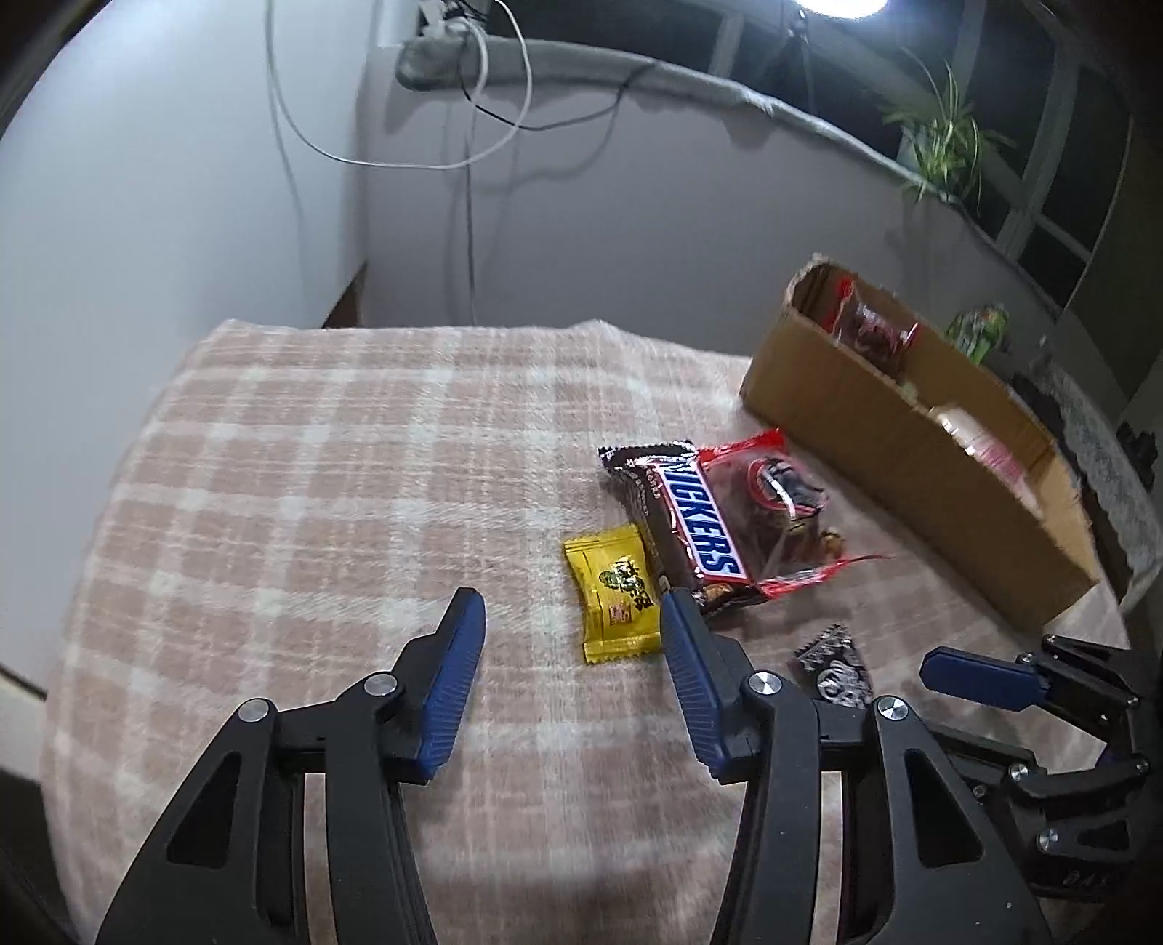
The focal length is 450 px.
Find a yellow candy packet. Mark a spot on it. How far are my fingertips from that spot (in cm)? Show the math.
Where the fingertips would meet: pixel (572, 600), depth ≈ 13.1 cm
Yellow candy packet: pixel (608, 563), depth ≈ 14.7 cm
Ahead = object depth − fingertip depth = 14.7 − 13.1 = 1.6 cm
Right of the fingertips ≈ 1.2 cm
Down from the fingertips ≈ -0.8 cm
Total distance = √(ahead² + right² + down²) = √(1.6² + 1.2² + (-0.8)²) = 2.2 cm
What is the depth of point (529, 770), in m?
0.107
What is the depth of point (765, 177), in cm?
47.8
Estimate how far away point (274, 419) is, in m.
0.166
